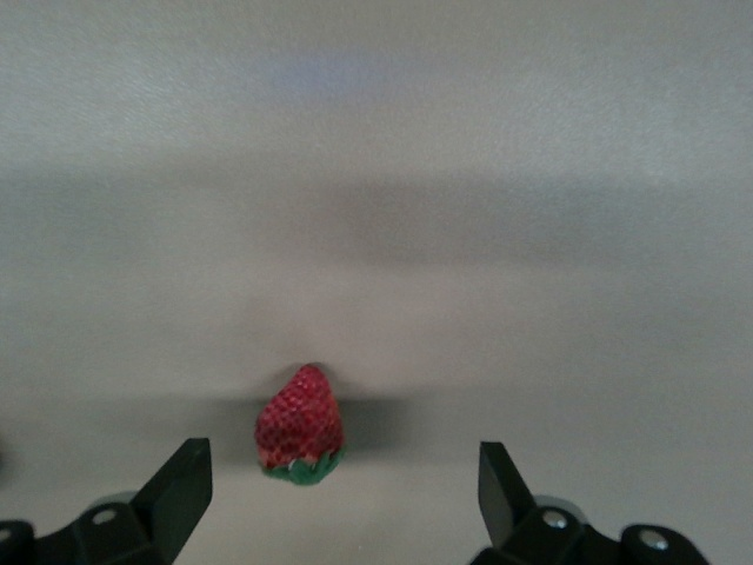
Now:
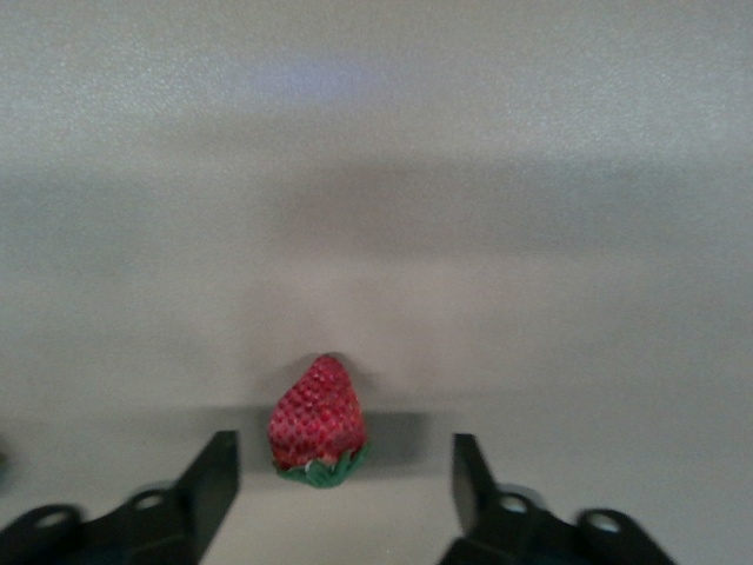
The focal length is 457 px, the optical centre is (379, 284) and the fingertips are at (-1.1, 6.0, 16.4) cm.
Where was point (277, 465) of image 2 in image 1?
[262, 464]
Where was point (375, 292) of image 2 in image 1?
[364, 297]
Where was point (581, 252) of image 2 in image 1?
[567, 263]
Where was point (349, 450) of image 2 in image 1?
[328, 450]
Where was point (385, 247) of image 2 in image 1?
[376, 258]
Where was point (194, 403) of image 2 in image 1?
[184, 397]
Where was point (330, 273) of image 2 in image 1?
[321, 279]
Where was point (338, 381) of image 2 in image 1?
[320, 389]
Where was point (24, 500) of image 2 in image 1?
[15, 499]
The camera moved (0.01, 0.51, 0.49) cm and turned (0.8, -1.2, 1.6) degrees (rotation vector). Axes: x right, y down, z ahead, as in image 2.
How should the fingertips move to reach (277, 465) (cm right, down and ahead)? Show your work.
In image 1: (262, 464)
Lens distortion: small
Without the rotation = (262, 464) rotated by (-0.8, 1.2, -1.6) degrees = (277, 474)
Disparity in y = 474 − 465 = 9 px, too small to triangulate
Depth ≈ 14.4 cm
Right of the camera = (x − centre x) × depth / focal length = (277 − 379) × 14.4 / 457 = -3.2 cm
Down from the camera = (y − centre y) × depth / focal length = (465 − 284) × 14.4 / 457 = 5.7 cm
Offset = (right, down, depth) − fingertips = (-3.2, 5.7, 14.4) − (-1.1, 6.0, 16.4) = (-2.1, -0.3, -2.0) cm
Would the fingertips close on that exact spot? maybe
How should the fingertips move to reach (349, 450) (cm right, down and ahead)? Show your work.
In image 1: (328, 450)
Lens distortion: small
Without the rotation = (328, 450) rotated by (-0.8, 1.2, -1.6) degrees = (342, 458)
Disparity in y = 458 − 450 = 8 px, too small to triangulate
Depth ≈ 14.2 cm
Right of the camera = (x − centre x) × depth / focal length = (349 − 379) × 14.2 / 457 = -0.9 cm
Down from the camera = (y − centre y) × depth / focal length = (450 − 284) × 14.2 / 457 = 5.2 cm
Offset = (right, down, depth) − fingertips = (-0.9, 5.2, 14.2) − (-1.1, 6.0, 16.4) = (0.2, -0.8, -2.2) cm
Would the fingertips close on that exact spot? maybe
